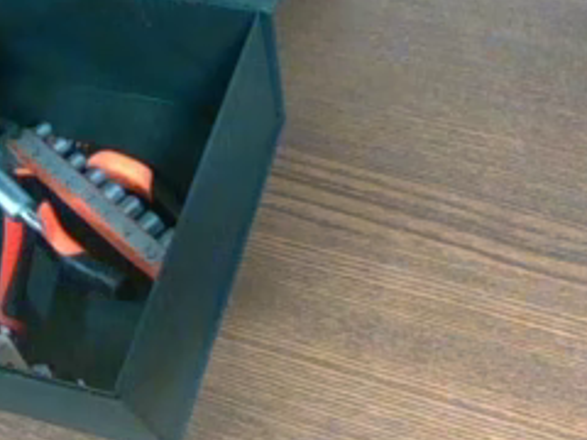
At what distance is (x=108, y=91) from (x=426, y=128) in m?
0.17

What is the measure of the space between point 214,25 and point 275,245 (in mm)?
107

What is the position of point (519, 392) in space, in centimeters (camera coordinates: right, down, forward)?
(9.7, 7.4, 34.0)

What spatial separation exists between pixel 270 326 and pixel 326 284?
1.29 inches

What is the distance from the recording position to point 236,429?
0.34 m

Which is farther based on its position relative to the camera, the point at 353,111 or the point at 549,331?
the point at 353,111

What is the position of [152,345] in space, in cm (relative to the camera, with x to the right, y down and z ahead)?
(-5.1, 4.6, 28.7)

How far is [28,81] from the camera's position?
1.435ft

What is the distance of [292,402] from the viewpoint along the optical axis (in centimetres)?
34.5

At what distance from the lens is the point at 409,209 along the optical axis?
0.39 metres

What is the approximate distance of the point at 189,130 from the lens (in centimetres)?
41.6

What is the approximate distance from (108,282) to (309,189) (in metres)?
0.11

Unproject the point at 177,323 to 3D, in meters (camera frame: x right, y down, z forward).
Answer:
(-0.045, 0.041, 0.309)

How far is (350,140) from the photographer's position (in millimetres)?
410

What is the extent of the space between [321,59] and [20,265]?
0.630 feet

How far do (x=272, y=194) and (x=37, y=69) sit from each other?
149 millimetres

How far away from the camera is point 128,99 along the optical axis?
0.43 metres

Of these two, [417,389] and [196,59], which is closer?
[417,389]

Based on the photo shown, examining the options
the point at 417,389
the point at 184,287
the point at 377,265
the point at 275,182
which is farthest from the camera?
the point at 275,182

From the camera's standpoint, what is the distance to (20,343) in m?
0.36

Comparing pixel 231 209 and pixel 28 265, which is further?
pixel 28 265

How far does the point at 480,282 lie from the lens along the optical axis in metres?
0.37

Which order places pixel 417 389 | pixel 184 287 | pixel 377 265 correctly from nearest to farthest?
1. pixel 184 287
2. pixel 417 389
3. pixel 377 265
